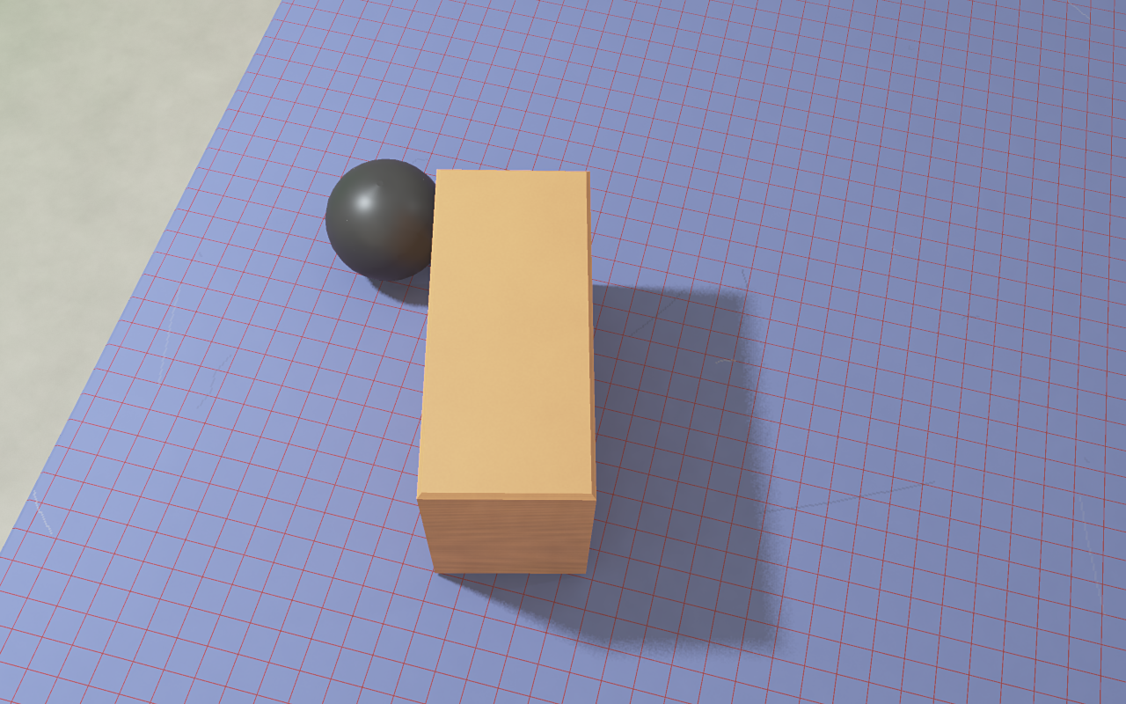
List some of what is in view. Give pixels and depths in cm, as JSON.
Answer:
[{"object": "ball", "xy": [383, 219], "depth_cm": 38.6}]

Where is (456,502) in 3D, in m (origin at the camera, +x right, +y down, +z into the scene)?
(-0.029, 0.042, 0.310)

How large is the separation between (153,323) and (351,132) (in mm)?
110

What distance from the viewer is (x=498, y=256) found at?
34.4cm

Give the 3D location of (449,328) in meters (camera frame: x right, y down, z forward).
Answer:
(-0.033, -0.007, 0.332)

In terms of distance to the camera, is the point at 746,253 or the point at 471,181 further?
the point at 746,253

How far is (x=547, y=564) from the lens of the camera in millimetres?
359

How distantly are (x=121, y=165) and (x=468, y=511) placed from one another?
1058 mm

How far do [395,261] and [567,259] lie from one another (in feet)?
0.256

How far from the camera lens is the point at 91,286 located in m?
1.163

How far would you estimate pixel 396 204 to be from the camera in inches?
15.23

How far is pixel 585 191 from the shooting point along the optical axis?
0.357 m

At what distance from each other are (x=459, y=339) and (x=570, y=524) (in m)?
0.063

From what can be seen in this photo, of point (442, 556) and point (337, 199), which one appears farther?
point (337, 199)

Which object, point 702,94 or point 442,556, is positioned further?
point 702,94

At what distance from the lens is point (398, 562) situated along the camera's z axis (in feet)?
1.213

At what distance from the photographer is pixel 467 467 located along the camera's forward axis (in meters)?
0.311

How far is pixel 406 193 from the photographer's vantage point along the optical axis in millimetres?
389
